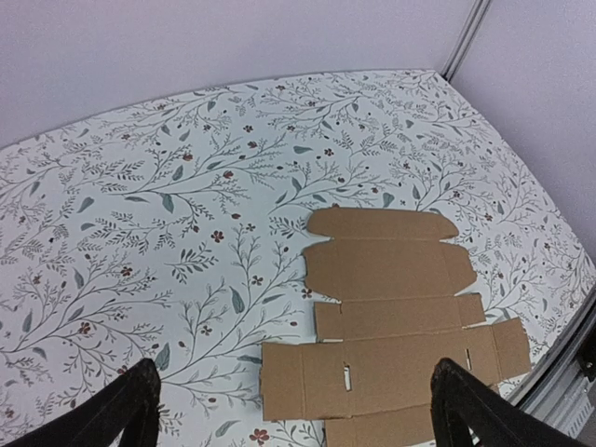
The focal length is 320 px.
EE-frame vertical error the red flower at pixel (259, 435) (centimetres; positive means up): -24.0
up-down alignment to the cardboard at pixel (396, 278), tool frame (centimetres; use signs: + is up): -15.9
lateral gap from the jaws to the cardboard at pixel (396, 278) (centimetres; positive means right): 13.5
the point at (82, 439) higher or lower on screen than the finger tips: lower
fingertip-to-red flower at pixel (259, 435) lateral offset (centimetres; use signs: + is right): -3.9
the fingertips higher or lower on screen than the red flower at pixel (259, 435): higher
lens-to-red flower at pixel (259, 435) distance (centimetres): 28.2
